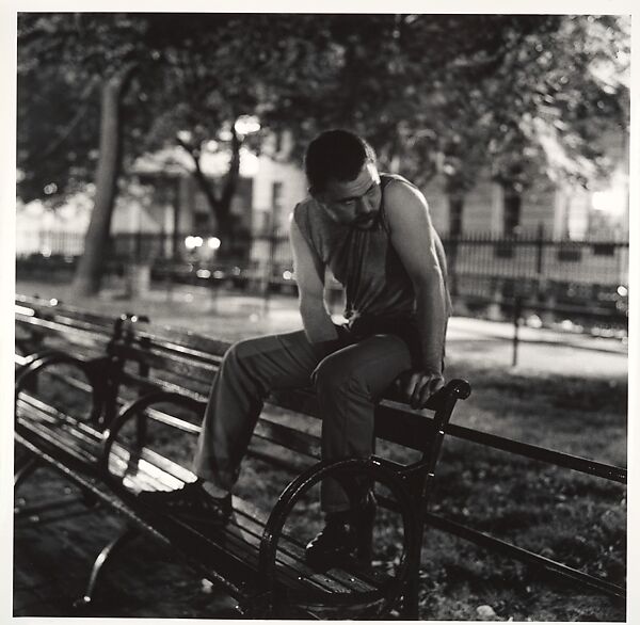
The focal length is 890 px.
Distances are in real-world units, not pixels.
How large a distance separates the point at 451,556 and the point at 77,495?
2.21m

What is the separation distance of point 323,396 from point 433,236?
69 cm

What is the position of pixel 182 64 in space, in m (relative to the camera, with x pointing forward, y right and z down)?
(11.27, -1.73, -3.13)

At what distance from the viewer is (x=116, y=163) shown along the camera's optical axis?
54.0ft

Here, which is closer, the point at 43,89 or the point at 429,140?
the point at 429,140

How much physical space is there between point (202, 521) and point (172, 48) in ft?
27.3

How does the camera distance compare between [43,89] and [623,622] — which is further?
[43,89]

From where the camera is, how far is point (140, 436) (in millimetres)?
4934

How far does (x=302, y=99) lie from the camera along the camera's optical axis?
12719 millimetres

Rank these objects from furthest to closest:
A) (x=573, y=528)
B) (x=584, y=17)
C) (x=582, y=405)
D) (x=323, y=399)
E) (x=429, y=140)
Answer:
1. (x=429, y=140)
2. (x=584, y=17)
3. (x=582, y=405)
4. (x=573, y=528)
5. (x=323, y=399)

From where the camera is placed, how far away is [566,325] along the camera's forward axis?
612 inches

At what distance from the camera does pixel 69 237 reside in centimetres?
3128

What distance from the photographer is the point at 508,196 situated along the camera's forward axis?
983 inches

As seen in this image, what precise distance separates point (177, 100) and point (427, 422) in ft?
48.6

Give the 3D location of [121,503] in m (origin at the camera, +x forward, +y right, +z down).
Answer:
(3.64, -0.81, 0.78)

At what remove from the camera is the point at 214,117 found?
1605 cm

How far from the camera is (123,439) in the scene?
4.70 meters

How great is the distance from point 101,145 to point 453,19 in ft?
30.3

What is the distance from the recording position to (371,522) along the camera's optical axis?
3.16 meters

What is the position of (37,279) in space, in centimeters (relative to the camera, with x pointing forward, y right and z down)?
(2592, -818, -94)

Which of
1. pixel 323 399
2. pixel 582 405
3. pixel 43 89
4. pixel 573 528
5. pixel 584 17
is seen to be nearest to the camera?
pixel 323 399

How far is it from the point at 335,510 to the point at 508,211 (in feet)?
76.5

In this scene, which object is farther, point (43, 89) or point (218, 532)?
point (43, 89)
